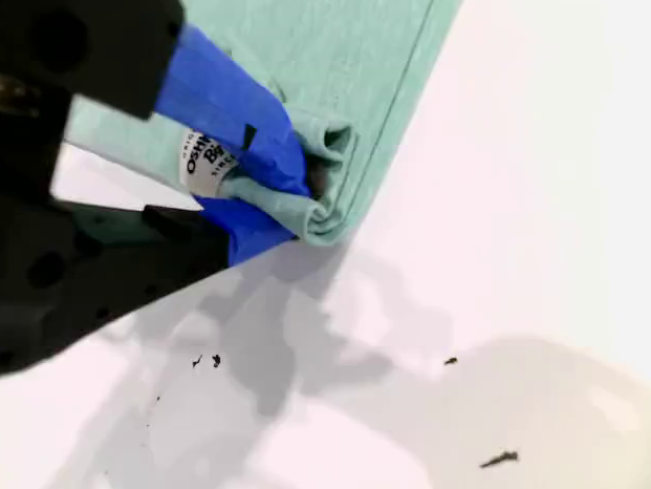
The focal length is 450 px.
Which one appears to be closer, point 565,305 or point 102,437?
point 565,305

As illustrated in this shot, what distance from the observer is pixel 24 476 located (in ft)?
0.546

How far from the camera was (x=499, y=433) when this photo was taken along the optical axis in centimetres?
9.6

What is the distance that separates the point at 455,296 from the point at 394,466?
4.5 cm

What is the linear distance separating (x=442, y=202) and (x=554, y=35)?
0.154 feet

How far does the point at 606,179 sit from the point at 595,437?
0.182ft

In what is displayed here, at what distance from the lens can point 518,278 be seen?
0.313 feet

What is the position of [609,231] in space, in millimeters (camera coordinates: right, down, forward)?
(57, -3, 89)

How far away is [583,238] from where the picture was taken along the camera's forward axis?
0.091 meters

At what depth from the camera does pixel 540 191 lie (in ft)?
0.312

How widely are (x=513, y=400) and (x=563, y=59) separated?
0.268 feet

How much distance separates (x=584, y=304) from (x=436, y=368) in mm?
35

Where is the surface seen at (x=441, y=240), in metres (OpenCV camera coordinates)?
(0.027, -0.001, 0.105)

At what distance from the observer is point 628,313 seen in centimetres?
8.7

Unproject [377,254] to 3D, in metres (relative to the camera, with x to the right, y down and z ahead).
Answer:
(0.013, 0.003, 0.114)

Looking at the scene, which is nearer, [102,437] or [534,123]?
[534,123]

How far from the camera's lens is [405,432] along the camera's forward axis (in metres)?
0.106

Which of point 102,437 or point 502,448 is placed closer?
point 502,448

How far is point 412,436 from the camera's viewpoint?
105 mm

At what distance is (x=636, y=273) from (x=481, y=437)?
0.049 metres

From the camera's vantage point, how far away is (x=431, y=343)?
104 millimetres
